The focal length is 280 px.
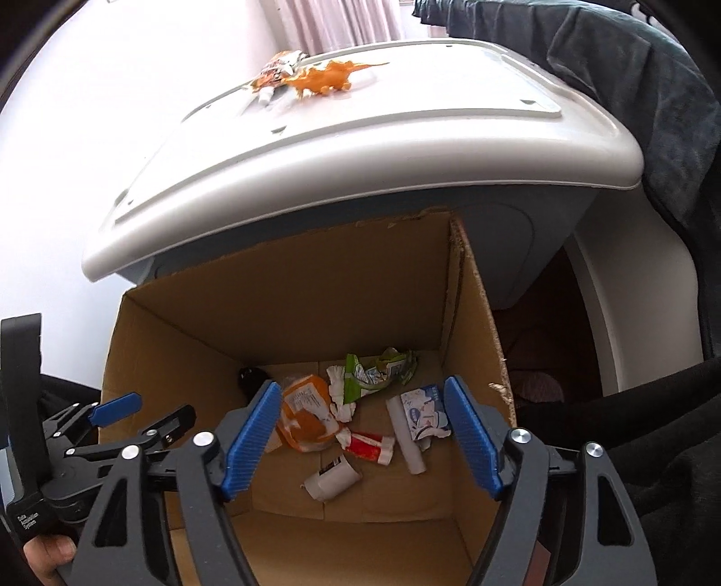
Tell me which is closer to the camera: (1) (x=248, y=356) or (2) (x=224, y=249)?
(2) (x=224, y=249)

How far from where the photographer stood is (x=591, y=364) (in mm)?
319

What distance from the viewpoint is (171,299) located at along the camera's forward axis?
253mm

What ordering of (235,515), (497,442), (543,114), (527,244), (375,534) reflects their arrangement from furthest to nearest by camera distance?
(235,515) → (375,534) → (527,244) → (543,114) → (497,442)

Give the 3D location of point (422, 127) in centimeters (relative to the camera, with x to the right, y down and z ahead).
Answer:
(3.9, -12.2, 15.0)

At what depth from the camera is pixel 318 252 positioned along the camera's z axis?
20.6 cm

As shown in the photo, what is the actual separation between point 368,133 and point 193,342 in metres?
0.357

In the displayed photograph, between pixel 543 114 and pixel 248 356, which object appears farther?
pixel 248 356

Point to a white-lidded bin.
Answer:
(405, 149)

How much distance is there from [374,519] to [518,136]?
48.1 centimetres

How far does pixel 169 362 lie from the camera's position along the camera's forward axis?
29.5cm

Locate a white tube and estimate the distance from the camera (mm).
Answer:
(408, 440), 356 mm

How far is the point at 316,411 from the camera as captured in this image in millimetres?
396

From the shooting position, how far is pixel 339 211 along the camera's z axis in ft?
0.598

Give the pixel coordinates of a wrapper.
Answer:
(277, 72)

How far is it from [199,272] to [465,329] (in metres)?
0.232

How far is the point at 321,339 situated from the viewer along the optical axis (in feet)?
1.200

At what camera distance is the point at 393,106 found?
0.177 meters

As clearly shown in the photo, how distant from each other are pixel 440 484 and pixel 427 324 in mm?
240

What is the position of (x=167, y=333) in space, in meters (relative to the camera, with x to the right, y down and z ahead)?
(-0.259, 0.028, 0.299)
